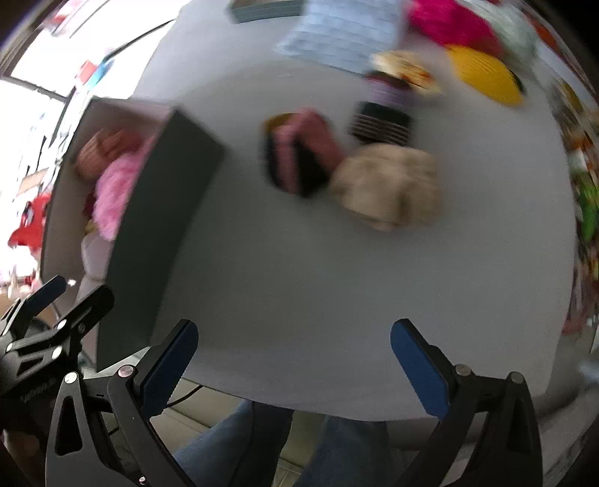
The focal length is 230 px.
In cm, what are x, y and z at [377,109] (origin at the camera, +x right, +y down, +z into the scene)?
(7.1, -12.5, 15.8)

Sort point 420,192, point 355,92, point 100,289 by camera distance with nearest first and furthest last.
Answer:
1. point 100,289
2. point 420,192
3. point 355,92

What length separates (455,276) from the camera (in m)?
0.19

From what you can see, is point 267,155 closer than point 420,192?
No

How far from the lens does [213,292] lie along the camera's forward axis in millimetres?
236

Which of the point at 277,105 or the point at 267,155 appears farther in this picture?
the point at 277,105

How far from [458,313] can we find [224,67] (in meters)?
0.42

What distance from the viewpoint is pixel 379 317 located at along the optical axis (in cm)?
20.8

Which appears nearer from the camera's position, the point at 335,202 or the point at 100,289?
the point at 100,289

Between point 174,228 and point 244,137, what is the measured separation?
12.2 cm

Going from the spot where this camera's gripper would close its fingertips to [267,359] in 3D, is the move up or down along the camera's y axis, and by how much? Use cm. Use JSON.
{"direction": "down", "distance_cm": 7.5}

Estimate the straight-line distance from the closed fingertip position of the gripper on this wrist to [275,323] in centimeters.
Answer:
10.4

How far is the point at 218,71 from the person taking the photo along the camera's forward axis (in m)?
0.23

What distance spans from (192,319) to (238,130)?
0.724 feet

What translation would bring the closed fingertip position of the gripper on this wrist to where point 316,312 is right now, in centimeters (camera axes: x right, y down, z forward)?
(2.0, 1.8, 8.9)

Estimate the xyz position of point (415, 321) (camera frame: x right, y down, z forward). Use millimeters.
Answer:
(122, 66, 202)

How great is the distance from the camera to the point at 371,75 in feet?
0.48

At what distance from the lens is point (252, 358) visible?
0.764 feet

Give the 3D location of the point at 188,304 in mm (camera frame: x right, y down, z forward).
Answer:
(-122, 56, 242)

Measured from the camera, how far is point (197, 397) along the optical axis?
735 mm

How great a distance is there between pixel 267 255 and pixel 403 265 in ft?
0.43

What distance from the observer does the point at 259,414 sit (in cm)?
35.6

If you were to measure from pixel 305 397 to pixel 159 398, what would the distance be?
8.14 inches

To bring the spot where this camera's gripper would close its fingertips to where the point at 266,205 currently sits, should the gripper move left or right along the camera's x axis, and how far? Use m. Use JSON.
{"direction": "left", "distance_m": 0.028}

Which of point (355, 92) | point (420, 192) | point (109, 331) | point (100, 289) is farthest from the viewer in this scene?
point (355, 92)

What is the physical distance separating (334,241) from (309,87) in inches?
6.90

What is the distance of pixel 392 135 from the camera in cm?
16.7
